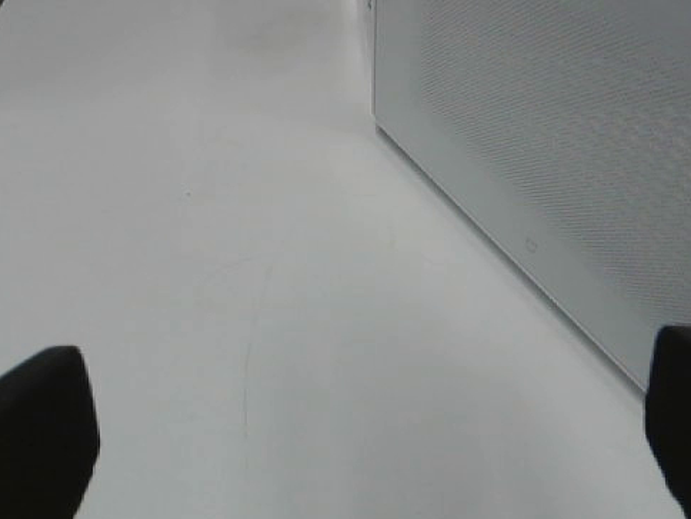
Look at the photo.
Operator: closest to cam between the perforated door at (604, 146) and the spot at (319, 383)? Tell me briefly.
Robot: The nearer one is the perforated door at (604, 146).
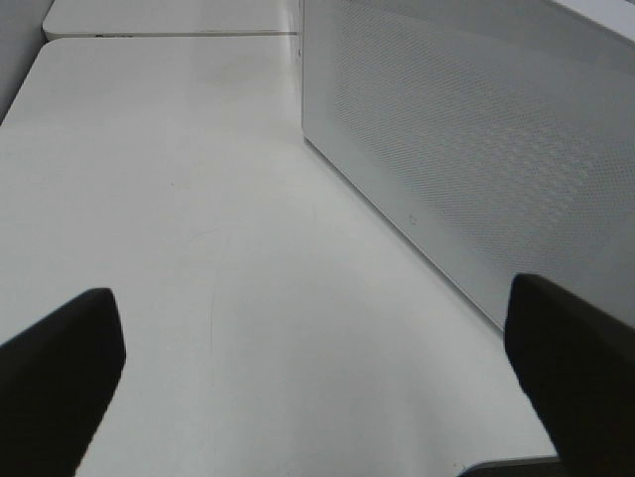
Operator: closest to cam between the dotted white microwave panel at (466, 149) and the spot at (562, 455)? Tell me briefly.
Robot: The nearer one is the spot at (562, 455).
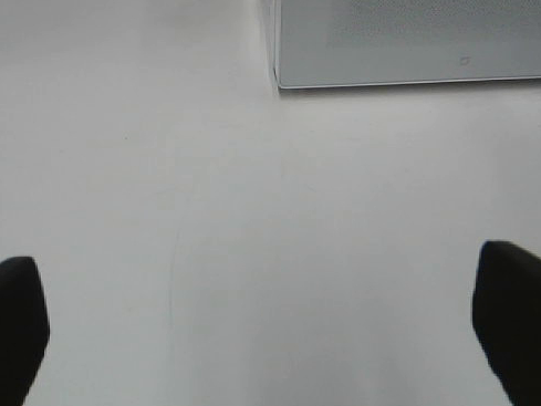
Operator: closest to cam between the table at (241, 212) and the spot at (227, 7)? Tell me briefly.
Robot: The nearer one is the table at (241, 212).
